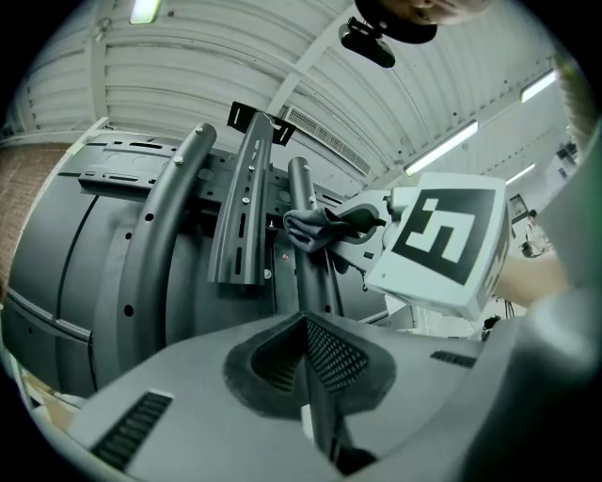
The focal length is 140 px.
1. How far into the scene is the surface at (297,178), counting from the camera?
26.8 centimetres
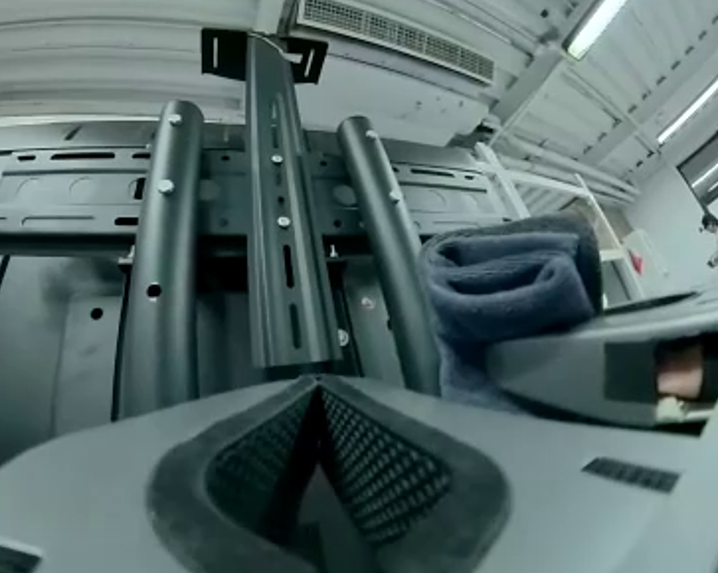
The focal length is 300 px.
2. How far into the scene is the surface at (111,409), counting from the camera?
20.3 centimetres
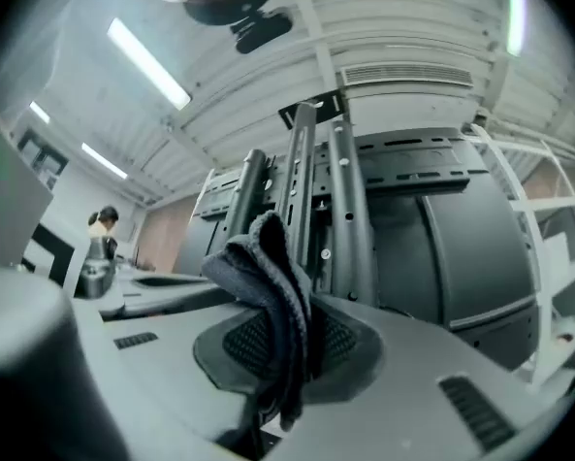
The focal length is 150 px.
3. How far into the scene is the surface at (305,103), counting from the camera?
40.7 centimetres
